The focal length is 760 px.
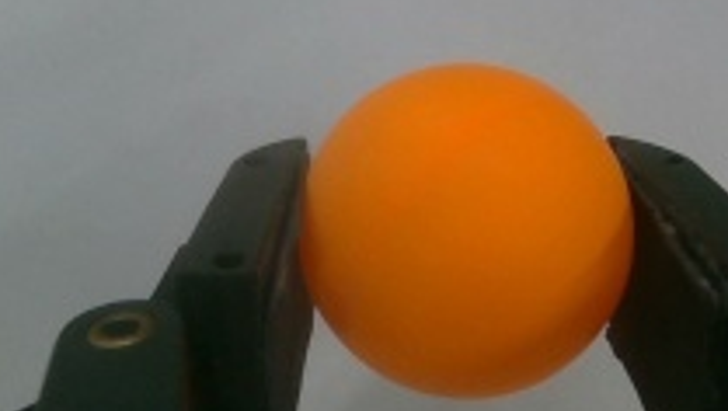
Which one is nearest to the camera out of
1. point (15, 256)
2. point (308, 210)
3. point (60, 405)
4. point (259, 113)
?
point (60, 405)

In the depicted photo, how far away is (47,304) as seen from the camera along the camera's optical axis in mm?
164

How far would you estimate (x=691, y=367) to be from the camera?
0.072 metres

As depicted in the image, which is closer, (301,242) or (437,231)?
(437,231)

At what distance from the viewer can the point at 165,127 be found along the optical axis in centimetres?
18.9

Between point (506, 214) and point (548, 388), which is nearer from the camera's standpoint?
point (506, 214)

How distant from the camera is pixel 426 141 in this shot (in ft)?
0.221

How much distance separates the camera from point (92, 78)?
0.631 feet

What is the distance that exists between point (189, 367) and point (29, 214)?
4.68 inches

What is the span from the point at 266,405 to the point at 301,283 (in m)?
0.017

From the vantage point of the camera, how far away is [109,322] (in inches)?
2.80

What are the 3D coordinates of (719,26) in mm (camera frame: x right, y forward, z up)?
(116, 241, 59)

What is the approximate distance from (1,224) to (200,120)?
0.169 ft

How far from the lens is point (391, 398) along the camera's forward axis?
0.167 metres

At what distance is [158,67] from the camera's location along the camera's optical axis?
0.646 feet

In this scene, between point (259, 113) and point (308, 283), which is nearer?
point (308, 283)

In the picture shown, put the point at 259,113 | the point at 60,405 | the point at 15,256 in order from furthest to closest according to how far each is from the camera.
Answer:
the point at 259,113 → the point at 15,256 → the point at 60,405

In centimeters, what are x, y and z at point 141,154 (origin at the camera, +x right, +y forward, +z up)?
(-5.4, 18.5, 1.2)

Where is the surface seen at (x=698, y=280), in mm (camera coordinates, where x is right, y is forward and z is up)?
(31, 70, -7)

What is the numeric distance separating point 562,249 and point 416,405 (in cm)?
10.7

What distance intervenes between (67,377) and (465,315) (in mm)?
34

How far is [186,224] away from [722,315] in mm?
133

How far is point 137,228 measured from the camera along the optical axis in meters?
0.176
